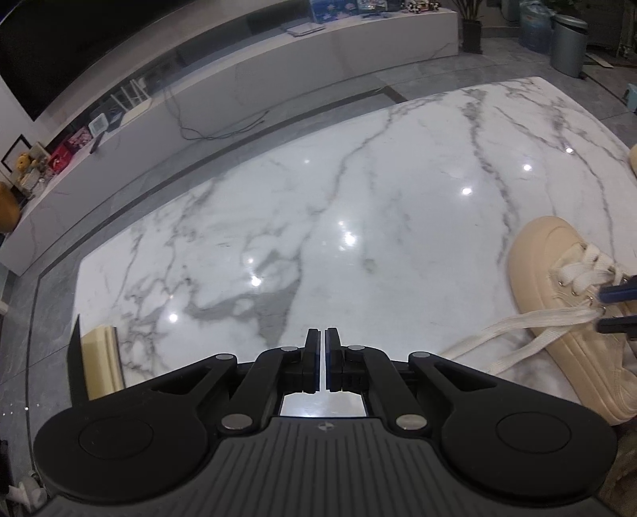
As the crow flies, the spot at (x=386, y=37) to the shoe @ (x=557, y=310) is 1532 millimeters.
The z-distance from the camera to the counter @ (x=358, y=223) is 362 millimeters.
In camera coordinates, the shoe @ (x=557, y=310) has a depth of 208 millimeters.
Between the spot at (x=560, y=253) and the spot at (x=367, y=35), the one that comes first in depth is the spot at (x=560, y=253).
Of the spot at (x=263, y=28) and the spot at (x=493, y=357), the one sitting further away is the spot at (x=263, y=28).
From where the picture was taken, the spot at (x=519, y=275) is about 250 millimeters away.
